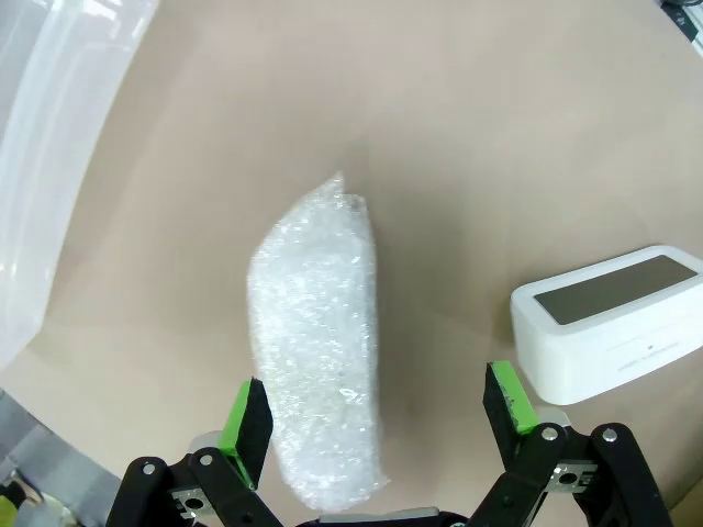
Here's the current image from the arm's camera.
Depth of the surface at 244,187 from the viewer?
The surface at 244,187 is at a depth of 22.7 cm.
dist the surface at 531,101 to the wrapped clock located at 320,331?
As the crow flies, the surface at 531,101 to the wrapped clock located at 320,331 is 17.9 cm.
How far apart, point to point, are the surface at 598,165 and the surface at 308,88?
The distance of the surface at 598,165 from the surface at 308,88 is about 18.7 cm.
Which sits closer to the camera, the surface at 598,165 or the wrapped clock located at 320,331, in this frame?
In the comparison between the surface at 598,165 and the wrapped clock located at 320,331, the closer to the camera is the wrapped clock located at 320,331.
